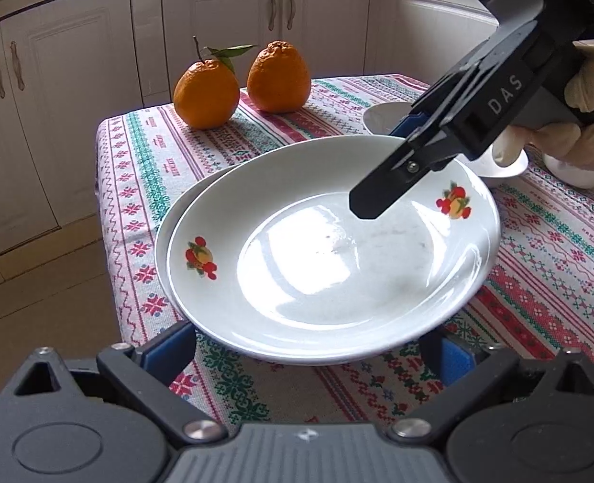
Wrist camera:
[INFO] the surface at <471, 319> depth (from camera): 19.7 centimeters
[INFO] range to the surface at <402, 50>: 108.9 centimeters
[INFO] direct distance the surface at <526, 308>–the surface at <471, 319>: 4.7 centimeters
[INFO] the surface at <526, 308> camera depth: 20.1 centimeters
